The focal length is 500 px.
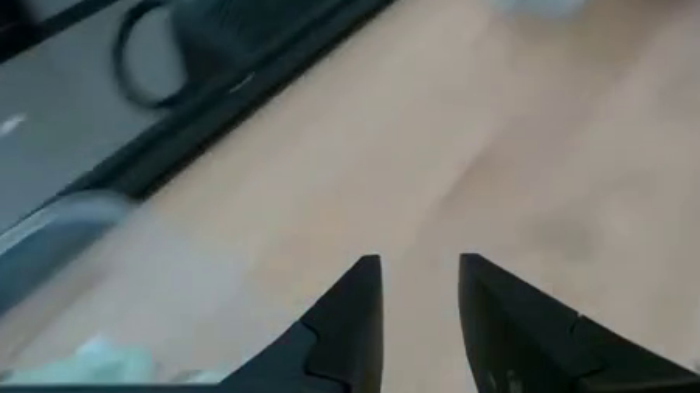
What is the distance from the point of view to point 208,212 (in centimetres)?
25.3

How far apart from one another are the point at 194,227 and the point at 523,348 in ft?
0.670

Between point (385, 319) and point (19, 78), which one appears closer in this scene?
point (385, 319)

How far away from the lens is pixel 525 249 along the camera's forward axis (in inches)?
10.29

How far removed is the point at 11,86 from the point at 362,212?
141.0 centimetres

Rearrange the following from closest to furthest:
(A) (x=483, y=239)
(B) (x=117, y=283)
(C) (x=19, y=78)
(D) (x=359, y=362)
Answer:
(D) (x=359, y=362) < (B) (x=117, y=283) < (A) (x=483, y=239) < (C) (x=19, y=78)

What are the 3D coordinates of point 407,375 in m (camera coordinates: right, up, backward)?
(0.026, -0.079, -0.223)

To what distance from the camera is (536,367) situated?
2.63 inches

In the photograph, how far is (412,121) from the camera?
0.979 feet

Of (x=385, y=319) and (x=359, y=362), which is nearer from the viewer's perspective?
(x=359, y=362)

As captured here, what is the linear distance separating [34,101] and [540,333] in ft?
4.964

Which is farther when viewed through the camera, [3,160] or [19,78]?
[19,78]

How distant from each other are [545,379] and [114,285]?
8.34 inches

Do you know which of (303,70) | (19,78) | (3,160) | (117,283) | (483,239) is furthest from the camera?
(19,78)

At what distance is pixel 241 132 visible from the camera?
280 millimetres

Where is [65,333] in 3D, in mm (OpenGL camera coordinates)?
(-120, -58, -218)

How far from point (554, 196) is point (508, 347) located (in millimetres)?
226

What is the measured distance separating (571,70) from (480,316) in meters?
0.300

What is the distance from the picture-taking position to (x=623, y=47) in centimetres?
35.5

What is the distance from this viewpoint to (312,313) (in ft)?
0.256

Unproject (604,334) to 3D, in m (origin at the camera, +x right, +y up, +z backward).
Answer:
(0.035, -0.019, -0.067)

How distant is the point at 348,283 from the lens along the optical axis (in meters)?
0.090

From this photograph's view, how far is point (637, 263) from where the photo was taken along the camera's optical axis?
264 mm
